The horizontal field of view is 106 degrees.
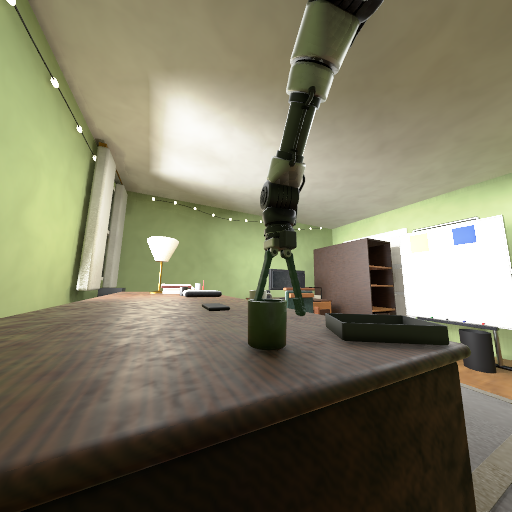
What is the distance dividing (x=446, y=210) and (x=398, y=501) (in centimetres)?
469.0

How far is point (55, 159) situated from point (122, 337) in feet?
6.705

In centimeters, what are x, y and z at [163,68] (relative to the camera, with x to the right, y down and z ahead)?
(-74.1, -150.2, 153.9)

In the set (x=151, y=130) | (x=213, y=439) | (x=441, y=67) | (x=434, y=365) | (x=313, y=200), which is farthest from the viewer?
(x=313, y=200)

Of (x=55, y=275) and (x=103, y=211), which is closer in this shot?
(x=55, y=275)

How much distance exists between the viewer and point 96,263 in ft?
7.214

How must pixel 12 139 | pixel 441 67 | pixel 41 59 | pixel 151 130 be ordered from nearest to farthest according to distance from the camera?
pixel 12 139 → pixel 41 59 → pixel 441 67 → pixel 151 130

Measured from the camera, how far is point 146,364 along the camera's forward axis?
28.7 centimetres

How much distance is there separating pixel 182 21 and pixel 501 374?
4581 mm

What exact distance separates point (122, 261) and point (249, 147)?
2913 mm

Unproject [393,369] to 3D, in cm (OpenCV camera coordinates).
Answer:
(21.4, 17.6, 29.9)

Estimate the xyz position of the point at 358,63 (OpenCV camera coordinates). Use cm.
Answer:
(79.1, -148.5, 148.2)

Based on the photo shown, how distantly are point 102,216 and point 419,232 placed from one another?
4680 millimetres

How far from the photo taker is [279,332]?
363 mm

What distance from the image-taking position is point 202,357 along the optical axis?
318mm

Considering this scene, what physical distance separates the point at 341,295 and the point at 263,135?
10.837ft

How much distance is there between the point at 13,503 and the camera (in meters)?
0.120

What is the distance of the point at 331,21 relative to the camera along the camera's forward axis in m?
0.274

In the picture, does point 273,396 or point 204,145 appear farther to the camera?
point 204,145

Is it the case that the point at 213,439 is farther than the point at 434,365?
No

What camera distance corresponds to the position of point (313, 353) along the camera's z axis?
1.134 ft

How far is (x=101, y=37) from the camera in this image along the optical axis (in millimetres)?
1350

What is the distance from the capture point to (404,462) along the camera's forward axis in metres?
0.304
